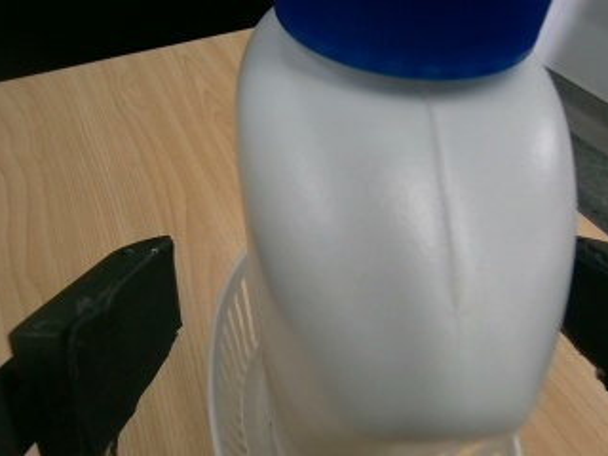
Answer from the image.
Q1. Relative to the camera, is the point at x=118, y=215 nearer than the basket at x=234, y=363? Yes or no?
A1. No

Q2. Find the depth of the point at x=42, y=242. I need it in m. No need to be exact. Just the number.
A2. 0.30

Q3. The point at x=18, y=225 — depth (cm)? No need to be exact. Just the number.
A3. 31

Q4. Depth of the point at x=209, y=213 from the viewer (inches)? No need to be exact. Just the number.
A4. 12

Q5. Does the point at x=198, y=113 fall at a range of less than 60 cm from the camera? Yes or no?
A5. Yes

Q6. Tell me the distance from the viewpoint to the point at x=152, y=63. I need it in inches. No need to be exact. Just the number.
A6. 18

